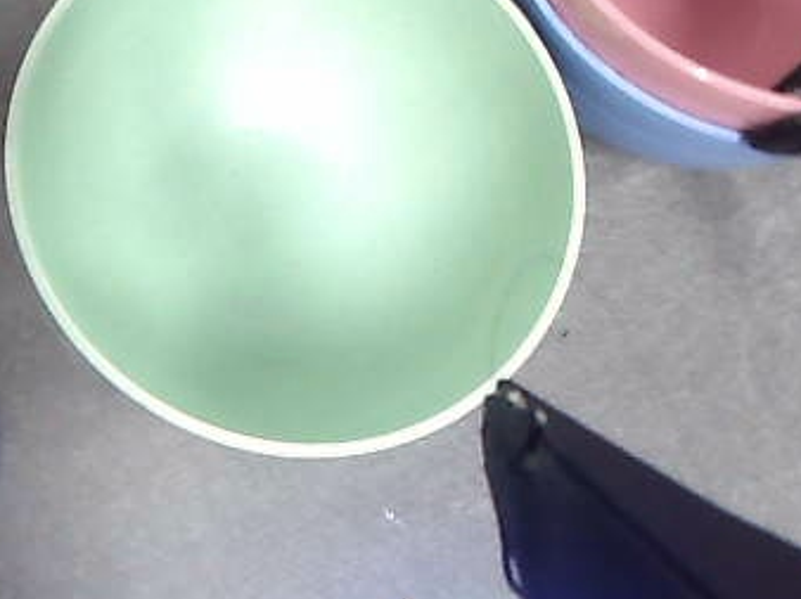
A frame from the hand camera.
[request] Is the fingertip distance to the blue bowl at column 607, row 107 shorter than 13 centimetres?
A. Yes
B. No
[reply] B
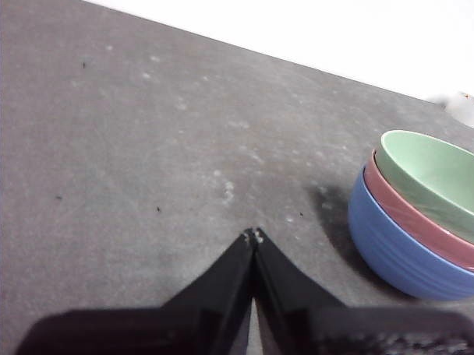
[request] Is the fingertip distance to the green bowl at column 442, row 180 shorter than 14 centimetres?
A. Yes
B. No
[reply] B
